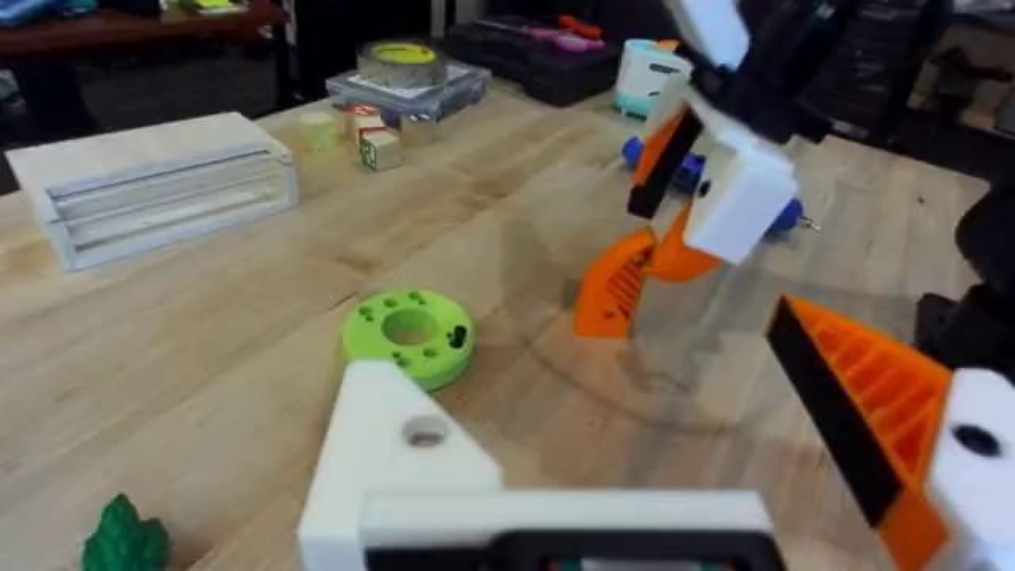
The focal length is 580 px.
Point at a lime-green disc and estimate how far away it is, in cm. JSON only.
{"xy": [406, 325], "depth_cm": 41.3}
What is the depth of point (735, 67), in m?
0.312
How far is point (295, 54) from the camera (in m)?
2.399
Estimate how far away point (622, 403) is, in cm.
38.3
